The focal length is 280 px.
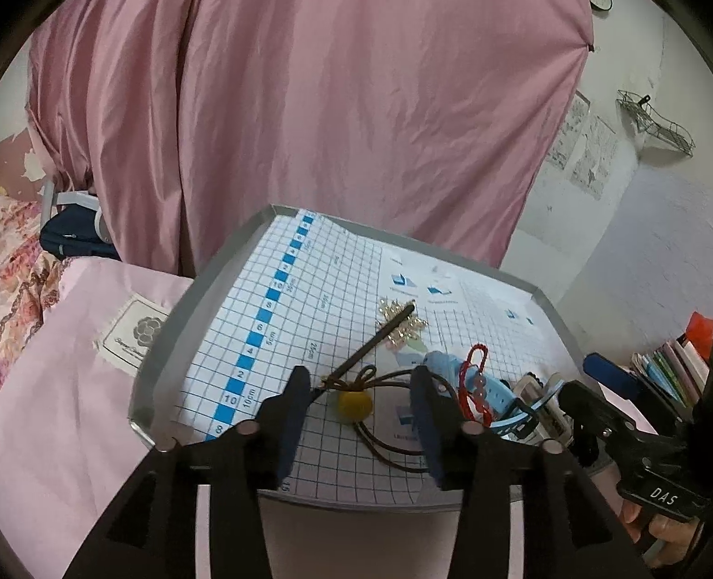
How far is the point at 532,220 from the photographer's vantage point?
0.768 metres

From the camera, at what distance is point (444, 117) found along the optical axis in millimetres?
526

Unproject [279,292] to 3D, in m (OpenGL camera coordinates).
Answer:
(-0.056, -0.002, -0.203)

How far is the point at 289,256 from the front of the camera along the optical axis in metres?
0.227

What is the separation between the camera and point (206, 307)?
165 mm

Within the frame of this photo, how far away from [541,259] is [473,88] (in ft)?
2.127

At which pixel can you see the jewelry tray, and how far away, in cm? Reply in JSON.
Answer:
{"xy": [163, 342], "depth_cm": 11.9}

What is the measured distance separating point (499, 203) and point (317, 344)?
68.3 cm

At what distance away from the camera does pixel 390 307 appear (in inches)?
9.45

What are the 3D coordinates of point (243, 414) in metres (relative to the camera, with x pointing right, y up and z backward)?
(-0.059, -0.065, -0.130)

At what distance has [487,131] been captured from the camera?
0.537m

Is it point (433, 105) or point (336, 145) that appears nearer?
point (433, 105)

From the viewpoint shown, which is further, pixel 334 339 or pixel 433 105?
pixel 433 105

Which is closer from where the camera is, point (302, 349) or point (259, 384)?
point (259, 384)

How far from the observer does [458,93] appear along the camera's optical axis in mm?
487

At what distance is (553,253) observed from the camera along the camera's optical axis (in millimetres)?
834

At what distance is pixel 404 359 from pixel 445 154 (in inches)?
21.89

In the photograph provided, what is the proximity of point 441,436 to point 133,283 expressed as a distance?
0.228 m
